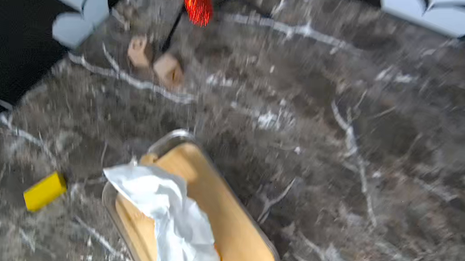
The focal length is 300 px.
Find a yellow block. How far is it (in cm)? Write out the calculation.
Location: (49, 188)
Opposite edges: (26, 204), (63, 179)
Apparent size = √((63 - 26)² + (204 - 179)²) = 45 px
Physical size ≈ 6.5 cm
Depth = focal length × physical size / apparent size = 300 × 6.5 / 45 = 43.3 cm
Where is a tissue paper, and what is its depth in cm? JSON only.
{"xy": [156, 190], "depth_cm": 22.8}
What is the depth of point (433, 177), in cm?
36.2
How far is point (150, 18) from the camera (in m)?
0.566
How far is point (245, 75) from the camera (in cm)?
47.3
